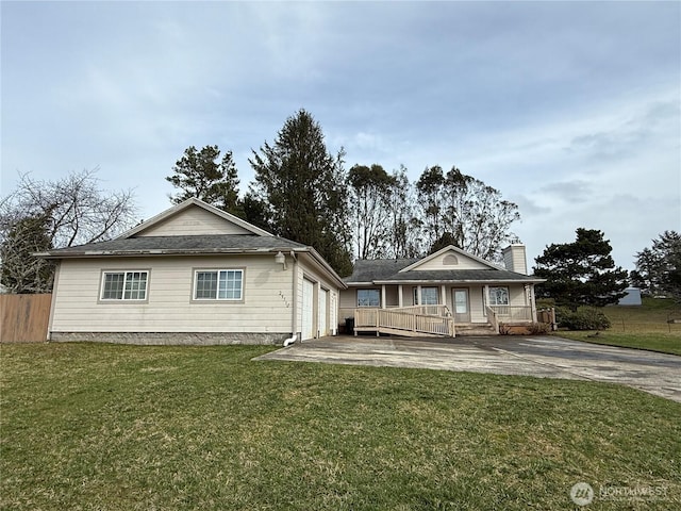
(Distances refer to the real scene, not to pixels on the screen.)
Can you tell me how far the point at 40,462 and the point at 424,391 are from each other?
420 cm

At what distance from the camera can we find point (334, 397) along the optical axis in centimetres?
471

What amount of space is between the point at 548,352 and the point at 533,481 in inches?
335

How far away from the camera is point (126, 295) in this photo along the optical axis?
1059cm

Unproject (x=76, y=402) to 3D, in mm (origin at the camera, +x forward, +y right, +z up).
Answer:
(4789, -3500, -1951)

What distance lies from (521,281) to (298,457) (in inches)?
720

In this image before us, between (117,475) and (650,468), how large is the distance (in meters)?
4.43

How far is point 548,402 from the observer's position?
4.47m

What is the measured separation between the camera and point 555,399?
4.61 m

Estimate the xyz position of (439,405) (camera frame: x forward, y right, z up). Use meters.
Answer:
(4.39, 1.21, -1.82)

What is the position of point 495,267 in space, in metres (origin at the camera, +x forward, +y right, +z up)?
(20.42, 8.74, -0.69)

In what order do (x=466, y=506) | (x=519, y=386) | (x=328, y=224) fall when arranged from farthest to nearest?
(x=328, y=224), (x=519, y=386), (x=466, y=506)

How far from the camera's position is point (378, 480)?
286 centimetres

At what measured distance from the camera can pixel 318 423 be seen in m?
3.94

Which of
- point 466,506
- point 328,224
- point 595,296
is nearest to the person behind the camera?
point 466,506

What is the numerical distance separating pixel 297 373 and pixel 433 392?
7.20 feet

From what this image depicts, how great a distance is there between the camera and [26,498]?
2748 mm

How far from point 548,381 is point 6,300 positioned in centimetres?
1408

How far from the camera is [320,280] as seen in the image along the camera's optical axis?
45.9 ft

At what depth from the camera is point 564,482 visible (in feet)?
9.13

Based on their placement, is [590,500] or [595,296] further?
[595,296]

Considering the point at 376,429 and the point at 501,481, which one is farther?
the point at 376,429

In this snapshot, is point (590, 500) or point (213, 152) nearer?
point (590, 500)
